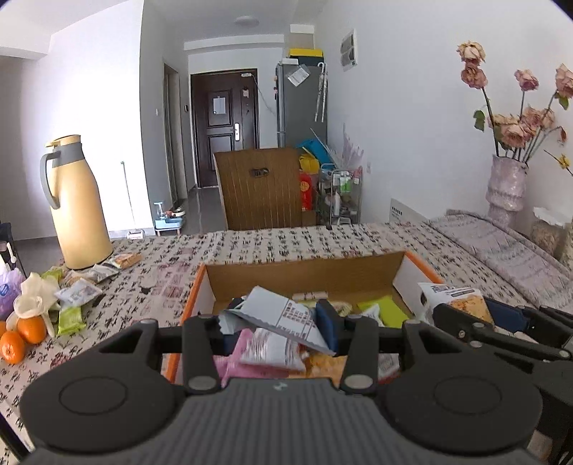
distance from camera to the spot at pixel x=53, y=255 (m)? Answer: 2.24 metres
Is it the case that the spot at pixel x=142, y=131 lies farther from the camera than the spot at pixel x=178, y=218? True or false? Answer: false
How far apart are the spot at pixel x=157, y=172 and the spot at pixel x=142, y=131 in real space, point to point (m)? Answer: 0.58 metres
In three-dimensional space, how far apart are the spot at pixel x=53, y=255 and the spot at pixel x=92, y=162 (m)? Answer: 1.16 metres
Which is further into the scene, the spot at pixel x=157, y=172 or the spot at pixel x=254, y=115? Answer: the spot at pixel x=254, y=115
